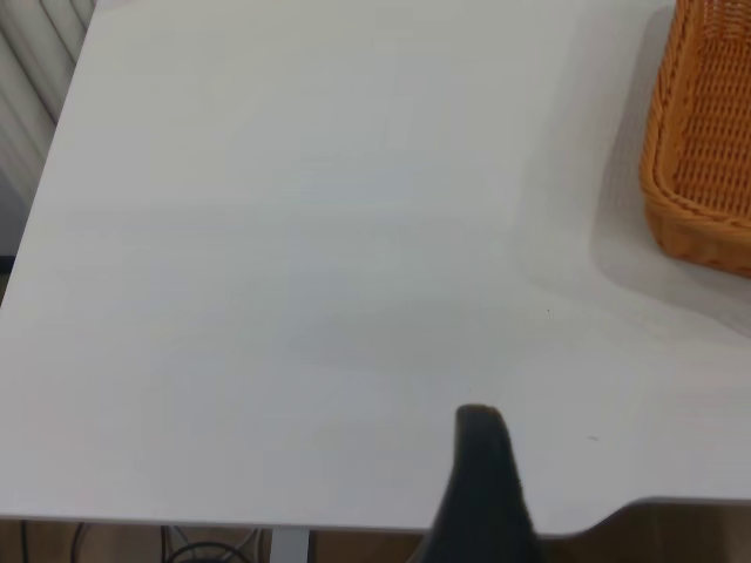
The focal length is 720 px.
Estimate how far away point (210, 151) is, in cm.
65.0
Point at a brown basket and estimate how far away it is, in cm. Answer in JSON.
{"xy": [705, 141], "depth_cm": 58.3}
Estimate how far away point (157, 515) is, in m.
0.476
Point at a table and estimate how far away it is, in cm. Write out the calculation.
Pixel: (293, 235)
Opposite edges: (14, 268), (702, 268)
Span in the image = 702 − 14 = 688 px
Actual span ≈ 54.8 cm
Depth = focal length × actual span ÷ span in the image = 720 × 54.8 ÷ 688 = 57.3 cm
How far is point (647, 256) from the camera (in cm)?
58.5
